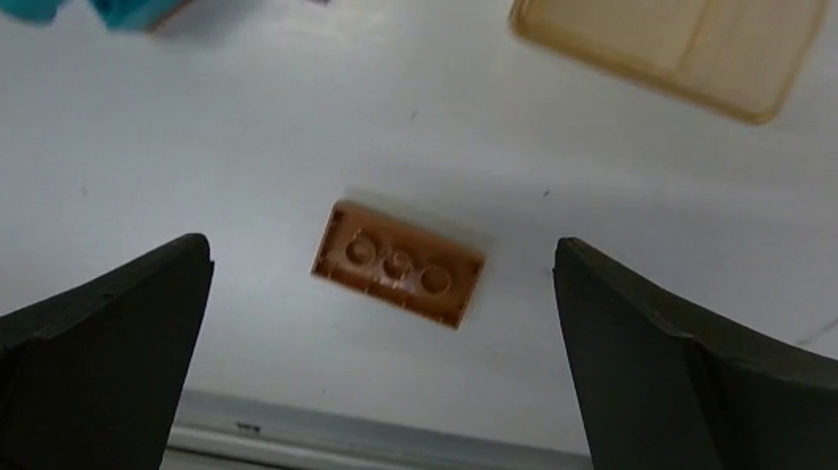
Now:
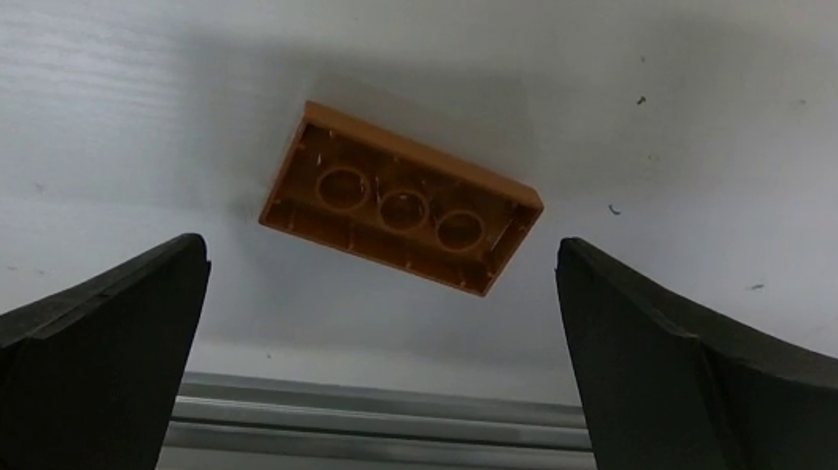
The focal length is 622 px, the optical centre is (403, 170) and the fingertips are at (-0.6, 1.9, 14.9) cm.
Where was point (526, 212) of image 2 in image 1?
[477, 266]
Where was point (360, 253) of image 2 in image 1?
[372, 294]
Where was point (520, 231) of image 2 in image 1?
[474, 279]
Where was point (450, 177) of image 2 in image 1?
[428, 245]
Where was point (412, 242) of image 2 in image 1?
[407, 291]
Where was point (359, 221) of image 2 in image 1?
[371, 274]
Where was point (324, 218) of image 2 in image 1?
[349, 272]
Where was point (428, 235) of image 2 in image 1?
[415, 283]
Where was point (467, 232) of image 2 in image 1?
[440, 281]
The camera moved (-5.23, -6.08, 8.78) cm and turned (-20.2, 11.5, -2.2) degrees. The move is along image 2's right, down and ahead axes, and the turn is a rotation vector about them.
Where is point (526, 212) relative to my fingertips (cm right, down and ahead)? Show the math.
Same point in image 1: (477, 266)
Lens distortion: small
With the camera's turn undone = (477, 266) rotated by (20.2, -11.5, 2.2) degrees = (351, 44)
Disparity in x = 351 - 526 = -175 px
Pixels from centre = 351 - 403 = -52 px
Depth = (focal length * move right - pixels from centre * move ahead) / disparity = (622 * (-5.23) - (-52) * 8.78) / (-175) = (-3253.06 - (-456.56)) / (-175) = -2796.5 / (-175) = 16.0 cm
Right of the camera = (x - centre x) * depth / focal length = (526 - 403) * 16.0 / 622 = 3.2 cm
Down from the camera = (y - centre y) * depth / focal length = (212 - 170) * 16.0 / 622 = 1.1 cm
Offset = (right, down, depth) - fingertips = (3.2, 1.1, 16.0) - (-0.6, 1.9, 14.9) = (3.8, -0.8, 1.1) cm
Would closing now pinch that exact spot? maybe
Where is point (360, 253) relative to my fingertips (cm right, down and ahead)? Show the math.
Same point in image 1: (372, 294)
Lens distortion: small
With the camera's turn undone = (372, 294) rotated by (20.2, -11.5, 2.2) degrees = (243, 68)
Disparity in y = 68 - 253 = -185 px
Pixels from centre = 68 - 170 = -102 px
Depth = (focal length * move down - pixels from centre * move ahead) / disparity = (622 * (-6.08) - (-102) * 8.78) / (-185) = (-3781.76 - (-895.56)) / (-185) = -2886.2 / (-185) = 15.6 cm
Right of the camera = (x - centre x) * depth / focal length = (360 - 403) * 15.6 / 622 = -1.1 cm
Down from the camera = (y - centre y) * depth / focal length = (253 - 170) * 15.6 / 622 = 2.1 cm
Offset = (right, down, depth) - fingertips = (-1.1, 2.1, 15.6) - (-0.6, 1.9, 14.9) = (-0.5, 0.2, 0.7) cm
Would closing now pinch that exact spot? yes
